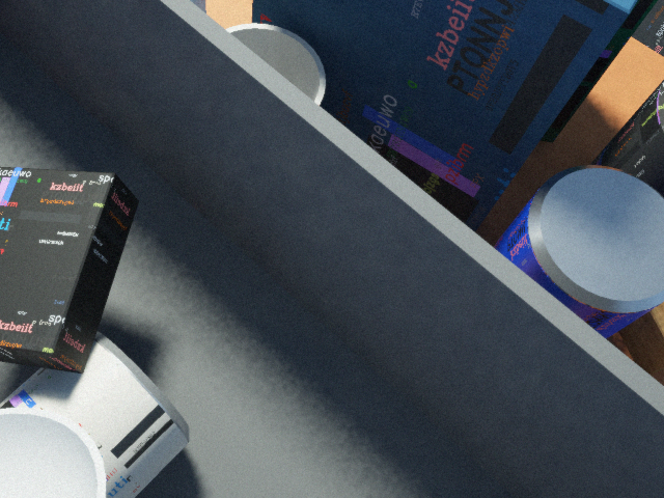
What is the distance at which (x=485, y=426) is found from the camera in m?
0.358

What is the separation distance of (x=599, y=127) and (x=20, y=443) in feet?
1.314

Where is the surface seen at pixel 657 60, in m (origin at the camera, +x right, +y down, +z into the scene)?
(0.226, -0.131, 0.533)

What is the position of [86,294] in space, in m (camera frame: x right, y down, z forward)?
(-0.106, 0.020, 0.317)

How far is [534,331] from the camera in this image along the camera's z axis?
0.872 feet

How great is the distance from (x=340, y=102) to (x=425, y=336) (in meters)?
0.152

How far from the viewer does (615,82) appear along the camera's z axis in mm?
521

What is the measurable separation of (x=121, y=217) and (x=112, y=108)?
0.349 ft

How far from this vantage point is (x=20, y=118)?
449mm

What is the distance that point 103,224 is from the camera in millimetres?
326

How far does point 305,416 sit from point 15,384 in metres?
0.154

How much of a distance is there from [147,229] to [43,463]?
0.169 m

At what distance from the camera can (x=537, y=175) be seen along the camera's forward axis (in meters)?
0.482

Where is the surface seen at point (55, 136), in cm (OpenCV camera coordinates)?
(-16.9, -6.9, 44.7)

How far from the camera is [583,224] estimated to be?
1.122ft

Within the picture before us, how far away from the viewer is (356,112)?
418 mm

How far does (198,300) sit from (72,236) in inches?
4.30

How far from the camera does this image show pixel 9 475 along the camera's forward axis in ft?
0.964
